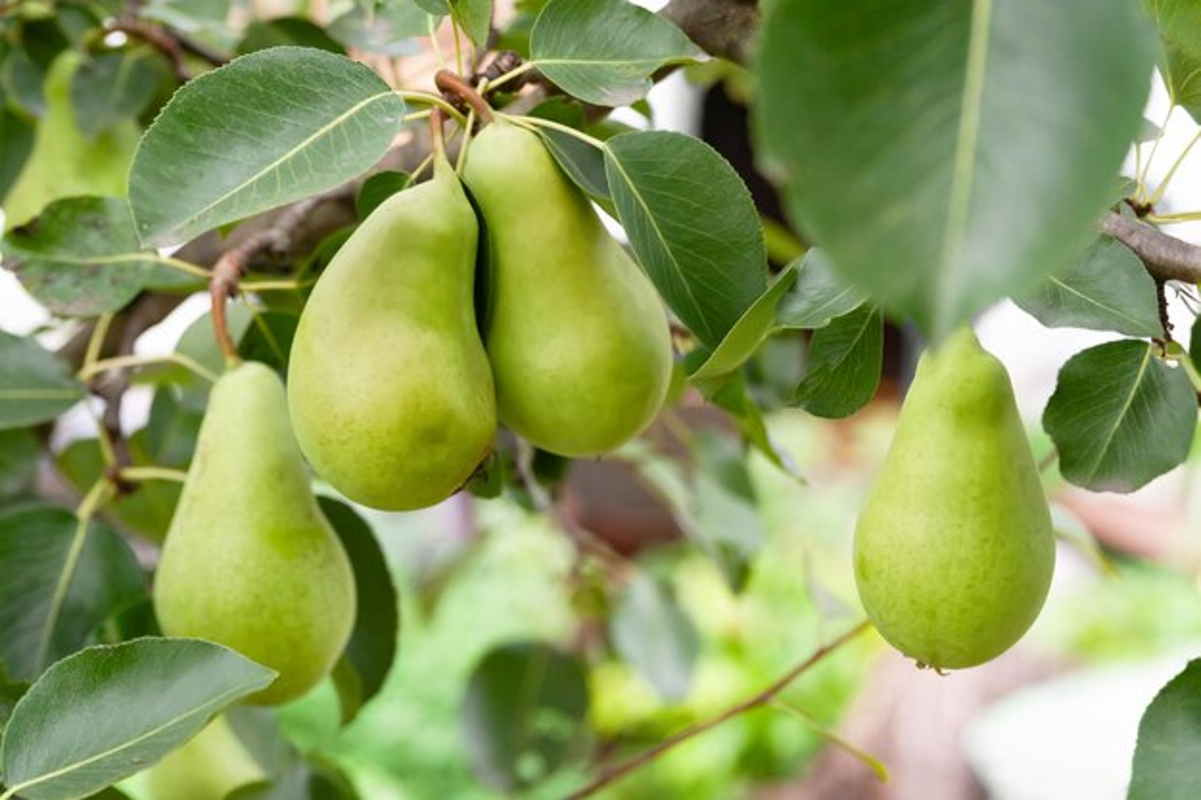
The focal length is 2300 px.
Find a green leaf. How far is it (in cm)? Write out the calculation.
Position in the image: (258, 141)
Endpoints: (129, 196), (386, 85)
Apparent size = √((386 − 129)² + (196 − 85)²) = 280 px
True size ≈ 8.0 cm
Distance from the camera = focal length × true size / apparent size = 2300 × 8.0 / 280 = 65.7 cm
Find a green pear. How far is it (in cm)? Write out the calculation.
Position in the image: (396, 355)
Endpoints: (380, 505), (438, 160)
Apparent size = √((438 − 380)² + (505 − 160)²) = 350 px
True size ≈ 10.1 cm
Distance from the camera = focal length × true size / apparent size = 2300 × 10.1 / 350 = 66.4 cm
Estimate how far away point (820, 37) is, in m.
0.511
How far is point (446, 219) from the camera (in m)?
0.683
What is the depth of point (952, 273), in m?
0.487
